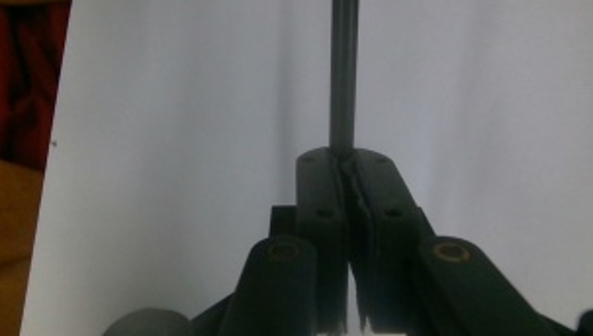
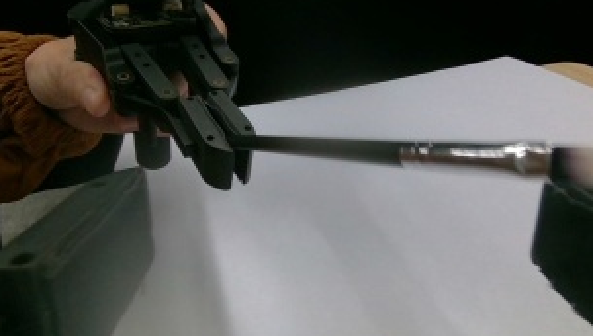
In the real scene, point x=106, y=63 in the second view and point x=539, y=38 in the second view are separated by 101.4 cm, point to point.
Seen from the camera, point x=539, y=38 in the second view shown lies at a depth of 94.4 cm.
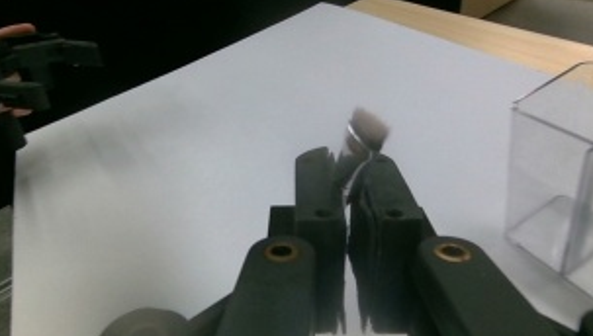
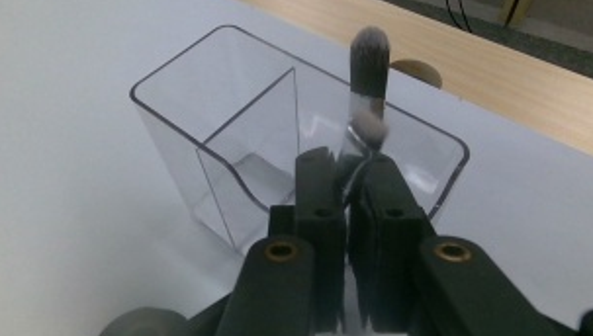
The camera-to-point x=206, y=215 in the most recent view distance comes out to 23.3 cm.
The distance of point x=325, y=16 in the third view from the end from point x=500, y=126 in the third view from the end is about 49.5 cm.
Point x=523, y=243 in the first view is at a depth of 16.6 cm.
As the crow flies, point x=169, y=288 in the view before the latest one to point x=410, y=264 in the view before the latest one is 26.7 cm.
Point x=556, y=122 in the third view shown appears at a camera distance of 23.1 cm.
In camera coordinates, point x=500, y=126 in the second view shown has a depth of 39.6 cm.
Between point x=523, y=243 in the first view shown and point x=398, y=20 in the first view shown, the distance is 10.4 cm.
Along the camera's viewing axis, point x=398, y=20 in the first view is 17.7 cm out.
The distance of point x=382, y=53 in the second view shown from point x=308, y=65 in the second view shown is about 15.7 cm.
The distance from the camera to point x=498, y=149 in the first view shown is 16.9 cm.
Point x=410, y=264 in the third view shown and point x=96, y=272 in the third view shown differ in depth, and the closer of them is point x=410, y=264 in the third view shown.
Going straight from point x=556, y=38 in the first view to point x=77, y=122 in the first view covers 20.7 cm.
